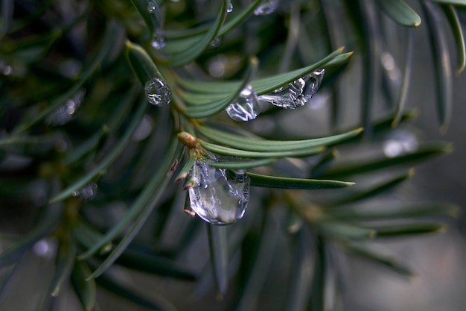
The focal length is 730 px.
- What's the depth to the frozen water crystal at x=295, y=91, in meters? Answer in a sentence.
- The frozen water crystal at x=295, y=91 lies at roughly 0.105 m from the camera.
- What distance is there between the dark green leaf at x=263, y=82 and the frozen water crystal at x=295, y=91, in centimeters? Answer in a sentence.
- As the crow flies, the dark green leaf at x=263, y=82 to the frozen water crystal at x=295, y=91 is 0.8 cm.
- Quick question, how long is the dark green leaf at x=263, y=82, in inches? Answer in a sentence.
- The physical length of the dark green leaf at x=263, y=82 comes to roughly 0.9 in.
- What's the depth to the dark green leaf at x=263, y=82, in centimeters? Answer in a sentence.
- The camera is separated from the dark green leaf at x=263, y=82 by 9.9 cm.
